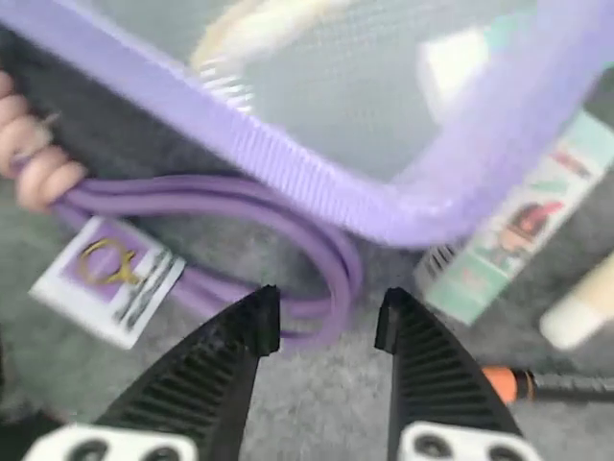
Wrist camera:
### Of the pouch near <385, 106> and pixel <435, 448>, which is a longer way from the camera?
The pouch near <385, 106>.

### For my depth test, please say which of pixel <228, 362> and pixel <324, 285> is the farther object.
Pixel <324, 285>.

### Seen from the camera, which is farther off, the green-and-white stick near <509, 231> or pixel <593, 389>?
Pixel <593, 389>.

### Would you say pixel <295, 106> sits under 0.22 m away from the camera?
Yes.

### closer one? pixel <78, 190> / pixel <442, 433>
Pixel <442, 433>.

